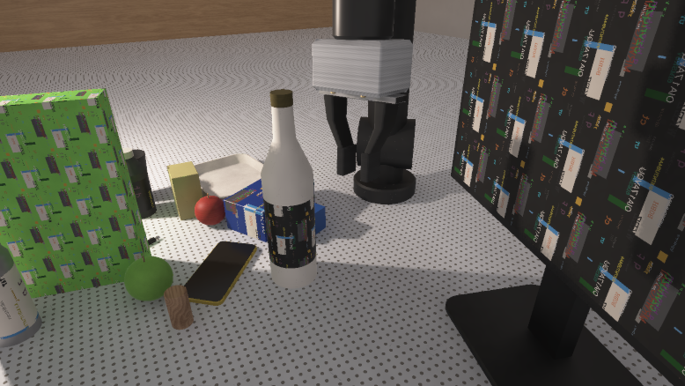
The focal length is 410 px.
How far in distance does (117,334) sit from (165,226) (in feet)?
0.944

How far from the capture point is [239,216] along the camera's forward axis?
0.774 meters

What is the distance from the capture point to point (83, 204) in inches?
23.21

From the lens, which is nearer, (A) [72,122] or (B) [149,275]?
(A) [72,122]

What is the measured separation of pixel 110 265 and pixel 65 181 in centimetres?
15.3

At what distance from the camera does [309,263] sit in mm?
645

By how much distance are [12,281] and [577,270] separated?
0.690 metres

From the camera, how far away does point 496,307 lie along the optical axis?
1.979 feet

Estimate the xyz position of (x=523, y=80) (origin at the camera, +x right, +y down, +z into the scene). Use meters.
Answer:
(0.219, -0.136, 0.514)

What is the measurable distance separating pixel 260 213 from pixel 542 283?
460mm

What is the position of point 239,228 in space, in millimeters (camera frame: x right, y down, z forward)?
(-198, 69, 789)

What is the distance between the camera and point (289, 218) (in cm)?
59.2

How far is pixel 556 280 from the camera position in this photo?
50.4 centimetres

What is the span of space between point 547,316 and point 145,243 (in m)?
0.616

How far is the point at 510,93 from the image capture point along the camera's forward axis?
54.2cm

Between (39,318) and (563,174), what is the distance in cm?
71.4

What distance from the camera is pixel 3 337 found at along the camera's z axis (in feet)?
1.755

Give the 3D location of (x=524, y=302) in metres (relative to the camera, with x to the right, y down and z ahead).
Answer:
(0.266, 0.161, 0.612)

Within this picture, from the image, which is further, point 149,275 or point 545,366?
point 149,275

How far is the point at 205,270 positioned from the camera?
26.75 inches
